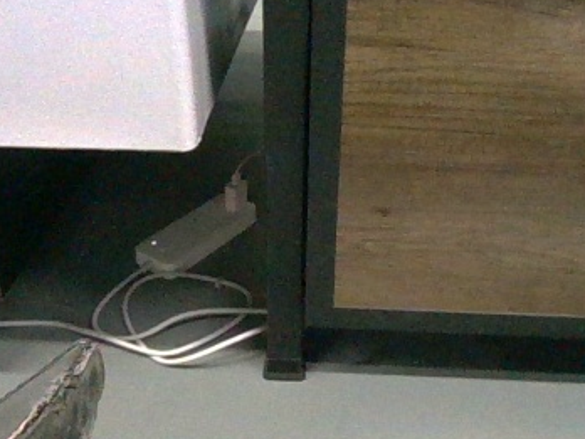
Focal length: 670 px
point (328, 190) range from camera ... 67 cm
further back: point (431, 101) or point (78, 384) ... point (431, 101)
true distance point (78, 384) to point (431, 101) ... 56 cm
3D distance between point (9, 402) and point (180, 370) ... 77 cm
